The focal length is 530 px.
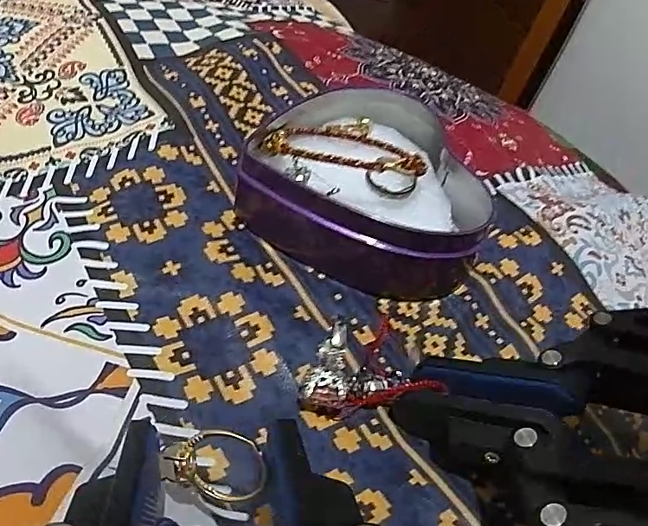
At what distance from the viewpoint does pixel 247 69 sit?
0.920 feet

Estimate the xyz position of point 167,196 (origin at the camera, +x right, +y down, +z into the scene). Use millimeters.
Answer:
(-64, -28, 211)

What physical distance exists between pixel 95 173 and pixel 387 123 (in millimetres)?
134

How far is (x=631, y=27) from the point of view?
0.924m

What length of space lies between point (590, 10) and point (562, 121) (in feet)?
0.909

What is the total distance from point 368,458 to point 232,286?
77 millimetres

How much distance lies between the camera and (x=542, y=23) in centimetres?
105.5

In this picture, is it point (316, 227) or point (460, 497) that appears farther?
point (316, 227)

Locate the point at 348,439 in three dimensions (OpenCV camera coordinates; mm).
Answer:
(9, 55, 161)

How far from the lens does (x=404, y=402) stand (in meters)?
0.166

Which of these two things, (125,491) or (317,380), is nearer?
(125,491)

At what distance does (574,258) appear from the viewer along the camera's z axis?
0.232 metres

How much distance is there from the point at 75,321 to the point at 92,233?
40mm

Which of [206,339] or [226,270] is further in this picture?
[226,270]

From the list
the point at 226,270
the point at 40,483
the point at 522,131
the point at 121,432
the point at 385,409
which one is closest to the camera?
the point at 40,483

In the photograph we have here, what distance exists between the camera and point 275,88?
27.9 cm

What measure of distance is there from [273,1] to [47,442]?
0.482m

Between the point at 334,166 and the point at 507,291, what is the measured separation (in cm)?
8.9

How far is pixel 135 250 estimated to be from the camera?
189 millimetres

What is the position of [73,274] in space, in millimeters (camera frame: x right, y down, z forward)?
(-89, 3, 176)

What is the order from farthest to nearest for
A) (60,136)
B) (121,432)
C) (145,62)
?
(145,62)
(60,136)
(121,432)

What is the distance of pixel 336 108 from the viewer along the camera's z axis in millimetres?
237

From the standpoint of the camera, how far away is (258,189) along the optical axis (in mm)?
196
